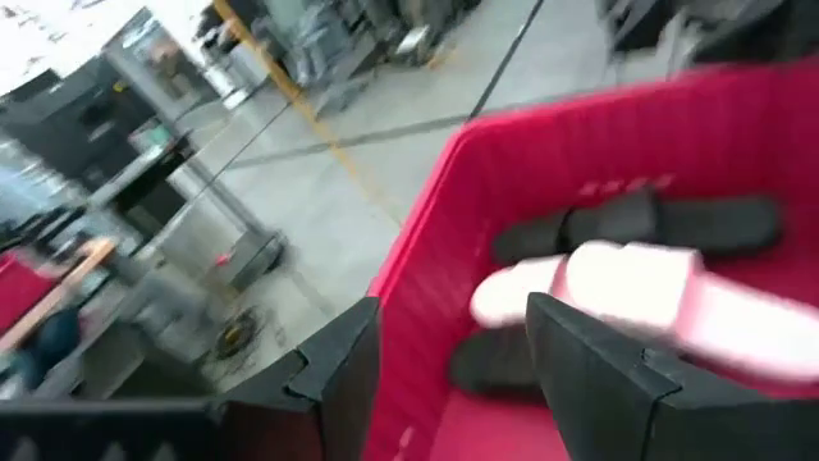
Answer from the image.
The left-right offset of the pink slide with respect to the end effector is 9.1 in to the right.
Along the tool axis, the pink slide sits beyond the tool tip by 11.6 in.
